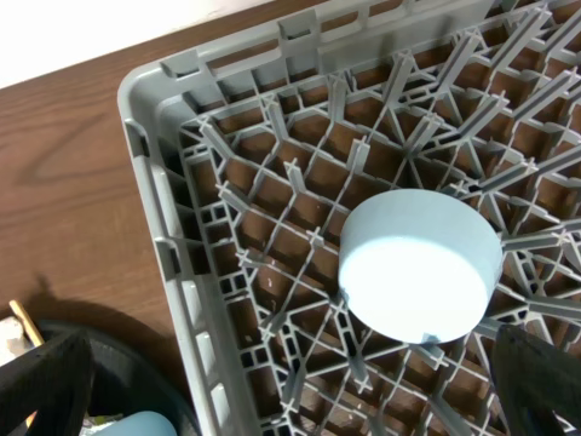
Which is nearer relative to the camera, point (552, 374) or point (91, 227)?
point (552, 374)

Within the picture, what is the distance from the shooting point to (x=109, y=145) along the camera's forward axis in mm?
402

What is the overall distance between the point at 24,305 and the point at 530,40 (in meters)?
0.536

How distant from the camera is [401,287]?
261 millimetres

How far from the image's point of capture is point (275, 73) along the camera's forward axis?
36.0 centimetres

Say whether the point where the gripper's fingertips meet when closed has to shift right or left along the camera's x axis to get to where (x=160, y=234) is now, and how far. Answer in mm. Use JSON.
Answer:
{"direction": "left", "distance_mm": 93}

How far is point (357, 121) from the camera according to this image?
0.375 meters

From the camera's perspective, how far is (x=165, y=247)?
0.937 ft

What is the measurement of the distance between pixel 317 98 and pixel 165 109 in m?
0.142

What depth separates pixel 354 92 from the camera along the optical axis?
0.368 meters

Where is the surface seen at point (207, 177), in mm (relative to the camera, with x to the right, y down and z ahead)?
(-80, -39, 380)

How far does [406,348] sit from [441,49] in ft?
0.920

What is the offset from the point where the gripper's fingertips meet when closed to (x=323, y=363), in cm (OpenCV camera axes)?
(2.9, 9.3, 24.9)

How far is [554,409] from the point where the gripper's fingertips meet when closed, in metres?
0.054

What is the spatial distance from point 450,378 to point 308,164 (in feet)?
0.738

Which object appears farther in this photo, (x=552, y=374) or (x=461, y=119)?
(x=461, y=119)

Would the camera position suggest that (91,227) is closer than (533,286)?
No

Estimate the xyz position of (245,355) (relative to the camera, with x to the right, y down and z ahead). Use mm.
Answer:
(-40, 123, 351)

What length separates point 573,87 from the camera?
0.345 metres

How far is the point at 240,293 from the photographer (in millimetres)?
358

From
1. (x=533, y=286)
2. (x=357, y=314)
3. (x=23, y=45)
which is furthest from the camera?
(x=23, y=45)

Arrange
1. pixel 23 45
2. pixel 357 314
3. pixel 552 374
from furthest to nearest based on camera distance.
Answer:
1. pixel 23 45
2. pixel 357 314
3. pixel 552 374

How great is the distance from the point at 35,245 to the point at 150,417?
0.681ft

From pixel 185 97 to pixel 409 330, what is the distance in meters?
0.266

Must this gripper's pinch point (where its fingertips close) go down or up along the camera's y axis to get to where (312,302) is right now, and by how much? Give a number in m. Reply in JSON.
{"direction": "down", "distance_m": 0.040}

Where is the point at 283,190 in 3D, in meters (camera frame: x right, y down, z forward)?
(-0.006, -0.026, 0.374)

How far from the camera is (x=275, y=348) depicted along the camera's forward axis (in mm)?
348
